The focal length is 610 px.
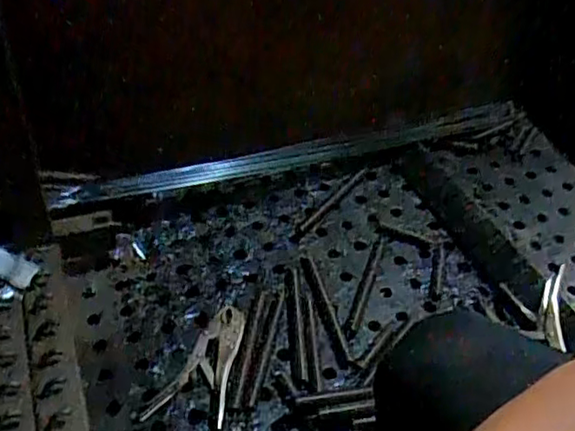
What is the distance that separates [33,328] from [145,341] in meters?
0.16

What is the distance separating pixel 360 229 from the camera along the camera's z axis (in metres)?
1.11

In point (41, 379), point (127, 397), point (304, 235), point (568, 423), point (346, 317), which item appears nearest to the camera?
point (568, 423)

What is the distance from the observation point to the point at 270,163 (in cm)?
112.6

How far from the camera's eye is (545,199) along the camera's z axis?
3.912ft

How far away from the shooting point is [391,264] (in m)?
1.06

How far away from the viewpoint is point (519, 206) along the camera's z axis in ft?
3.80

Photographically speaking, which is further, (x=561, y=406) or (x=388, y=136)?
(x=388, y=136)

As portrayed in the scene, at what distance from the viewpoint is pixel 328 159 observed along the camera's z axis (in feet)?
3.83

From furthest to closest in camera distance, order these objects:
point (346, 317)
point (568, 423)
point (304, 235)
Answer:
1. point (304, 235)
2. point (346, 317)
3. point (568, 423)

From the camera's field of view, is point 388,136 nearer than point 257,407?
No

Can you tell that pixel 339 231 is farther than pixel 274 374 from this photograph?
Yes

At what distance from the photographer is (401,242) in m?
1.09

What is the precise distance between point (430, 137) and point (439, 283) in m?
0.33

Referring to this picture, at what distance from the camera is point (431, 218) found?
3.777 ft

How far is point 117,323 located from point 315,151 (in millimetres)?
472

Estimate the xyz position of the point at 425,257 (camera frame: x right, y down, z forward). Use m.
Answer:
(0.240, 0.073, 1.068)

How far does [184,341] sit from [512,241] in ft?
1.98

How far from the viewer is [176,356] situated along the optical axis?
905 millimetres

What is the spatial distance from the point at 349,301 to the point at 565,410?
2.334 ft

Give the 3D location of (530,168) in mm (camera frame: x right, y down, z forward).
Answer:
(490, -96, 1238)

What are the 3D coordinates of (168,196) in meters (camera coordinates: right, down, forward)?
(-0.210, -0.033, 1.085)

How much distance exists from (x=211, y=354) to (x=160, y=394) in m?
0.09
